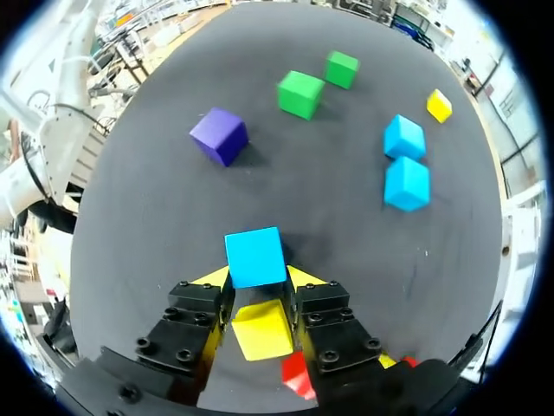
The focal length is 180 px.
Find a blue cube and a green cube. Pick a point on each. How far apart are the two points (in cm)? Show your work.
Blue cube: pixel (254, 251), depth: about 9.2 cm
Green cube: pixel (299, 90), depth: about 12.5 cm
Offset in the image plane: about 11.9 cm
Depth offset = 12.5 - 9.2 = 3.3 cm
Straight-line distance = sqrt(offset in the image plane^2 + depth offset^2) = sqrt(11.9^2 + 3.3^2) = 12.3 cm
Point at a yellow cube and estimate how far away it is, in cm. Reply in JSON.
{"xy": [260, 325], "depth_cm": 8.5}
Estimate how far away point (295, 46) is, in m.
0.186
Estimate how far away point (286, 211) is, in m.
0.131
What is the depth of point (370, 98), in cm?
15.4
